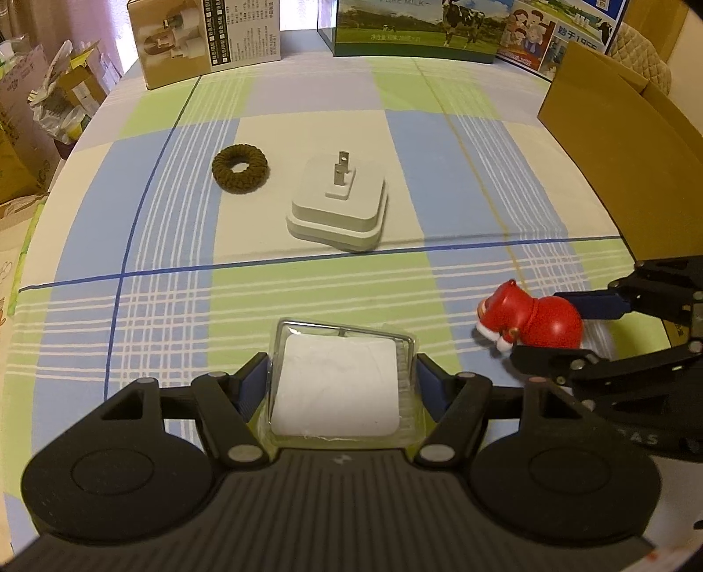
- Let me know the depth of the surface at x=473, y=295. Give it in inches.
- 8.2 inches
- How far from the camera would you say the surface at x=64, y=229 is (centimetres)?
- 21.3 centimetres
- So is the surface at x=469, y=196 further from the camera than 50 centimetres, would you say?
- no
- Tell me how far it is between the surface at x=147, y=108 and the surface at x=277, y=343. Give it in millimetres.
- 341 millimetres
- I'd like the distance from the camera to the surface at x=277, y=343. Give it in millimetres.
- 153 millimetres
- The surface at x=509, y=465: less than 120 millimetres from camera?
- yes
